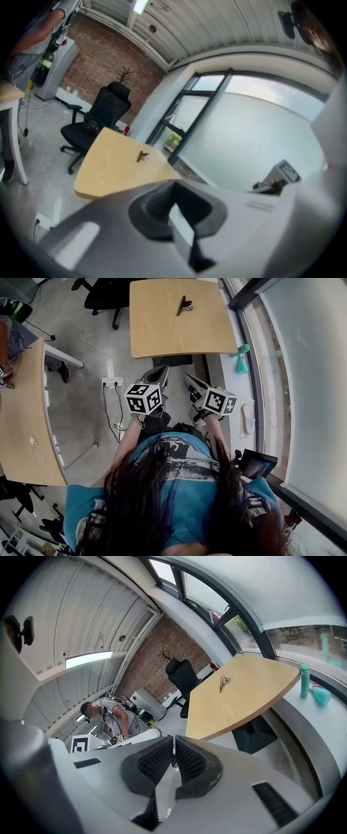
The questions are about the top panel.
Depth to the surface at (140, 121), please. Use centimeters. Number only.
206.0
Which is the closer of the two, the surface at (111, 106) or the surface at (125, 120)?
surface at (111, 106)
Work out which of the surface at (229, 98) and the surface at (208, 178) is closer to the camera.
surface at (208, 178)
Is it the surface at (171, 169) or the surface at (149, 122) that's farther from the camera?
surface at (149, 122)
